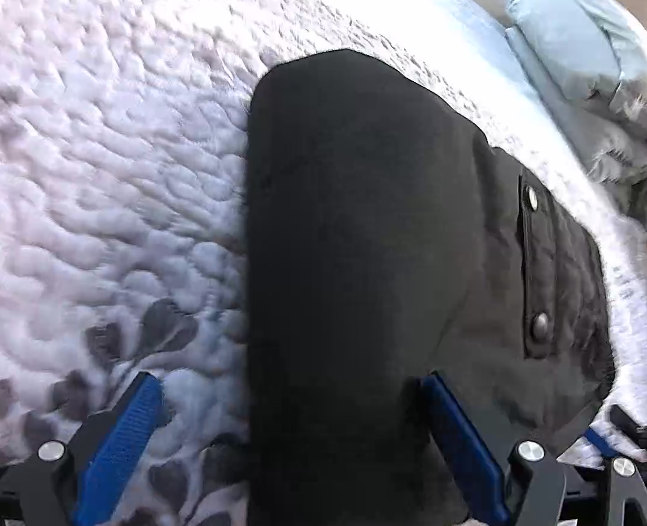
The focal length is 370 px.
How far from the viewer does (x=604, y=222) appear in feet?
2.324

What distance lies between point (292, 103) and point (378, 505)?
6.96 inches

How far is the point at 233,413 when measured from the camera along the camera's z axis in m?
0.147

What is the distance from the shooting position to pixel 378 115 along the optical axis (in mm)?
164

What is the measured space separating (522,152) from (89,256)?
2.069ft

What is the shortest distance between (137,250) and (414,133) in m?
0.142

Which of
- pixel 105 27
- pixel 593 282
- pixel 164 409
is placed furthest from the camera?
pixel 593 282

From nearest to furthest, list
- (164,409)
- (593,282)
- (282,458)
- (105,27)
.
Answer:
(282,458)
(164,409)
(105,27)
(593,282)

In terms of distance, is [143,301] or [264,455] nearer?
[264,455]

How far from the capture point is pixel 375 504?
0.325 feet

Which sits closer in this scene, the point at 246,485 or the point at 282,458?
the point at 282,458

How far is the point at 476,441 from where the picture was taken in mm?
77

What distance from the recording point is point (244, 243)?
18.4cm

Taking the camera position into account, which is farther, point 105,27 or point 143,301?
point 105,27

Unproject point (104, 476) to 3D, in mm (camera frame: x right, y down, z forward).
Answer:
(-49, 49, 63)

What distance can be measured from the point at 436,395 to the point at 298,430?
0.145 feet

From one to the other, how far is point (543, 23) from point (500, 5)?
38.2 cm

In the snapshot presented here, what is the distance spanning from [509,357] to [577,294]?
0.115 meters

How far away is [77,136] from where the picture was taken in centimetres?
15.3

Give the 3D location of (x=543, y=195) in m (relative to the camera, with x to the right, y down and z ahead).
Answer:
(0.162, -0.051, 0.233)

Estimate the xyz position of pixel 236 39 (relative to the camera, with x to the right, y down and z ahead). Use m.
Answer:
(-0.067, -0.186, 0.259)

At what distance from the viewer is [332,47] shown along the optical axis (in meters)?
0.341

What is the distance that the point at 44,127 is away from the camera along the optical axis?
14.3 centimetres
